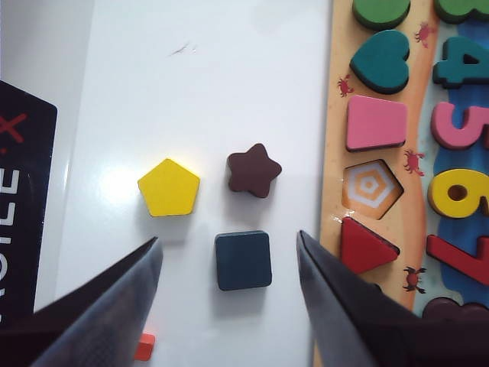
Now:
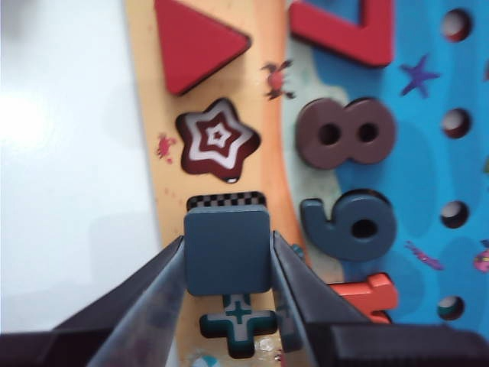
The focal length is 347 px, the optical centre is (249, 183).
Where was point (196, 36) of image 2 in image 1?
[362, 246]
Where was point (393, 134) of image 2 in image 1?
out of view
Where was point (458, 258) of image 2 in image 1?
out of view
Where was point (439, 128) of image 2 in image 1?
out of view
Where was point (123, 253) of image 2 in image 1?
out of view
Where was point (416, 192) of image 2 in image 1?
out of view
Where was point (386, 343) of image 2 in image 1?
on the gripper
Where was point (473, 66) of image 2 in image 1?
out of view
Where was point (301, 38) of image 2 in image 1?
[431, 257]
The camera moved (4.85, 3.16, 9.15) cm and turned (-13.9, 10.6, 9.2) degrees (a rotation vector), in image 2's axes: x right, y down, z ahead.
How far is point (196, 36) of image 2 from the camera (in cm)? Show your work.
Match in image 1: (362, 246)
Lens distortion: small
With the camera's turn undone = (362, 246) rotated by (13.9, -10.6, -9.2) degrees = (295, 148)
Disparity in y = 148 − 36 = 112 px
Pixels from centre = 148 − 183 = -35 px
Depth = (focal length × move down − pixels from centre × move ahead) / disparity = (347 × 3.16 − (-35) × 9.15) / 112 = (1096.52 − (-320.25)) / 112 = 1416.77 / 112 = 12.6 cm
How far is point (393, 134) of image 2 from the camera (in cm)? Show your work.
Match in image 1: out of view, so can't triangulate
Depth ≈ 13.6 cm
